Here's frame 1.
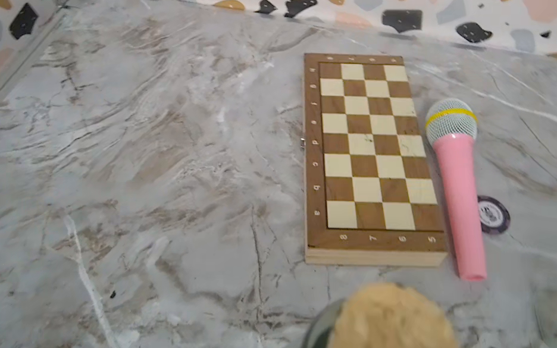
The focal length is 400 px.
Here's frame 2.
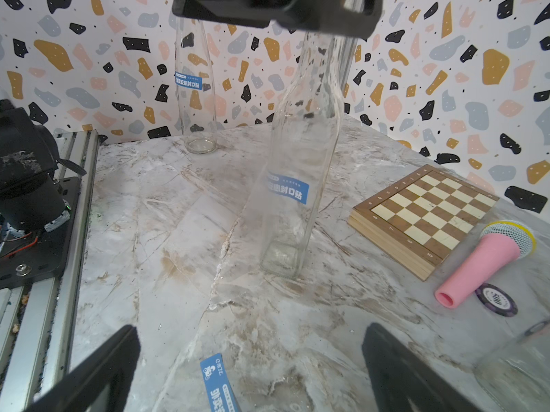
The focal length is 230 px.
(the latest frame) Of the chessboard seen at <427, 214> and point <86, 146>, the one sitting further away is point <86, 146>.
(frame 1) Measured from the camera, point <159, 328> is 0.340m away.
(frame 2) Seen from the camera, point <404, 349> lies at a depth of 0.082m.
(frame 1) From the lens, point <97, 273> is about 0.365m away.
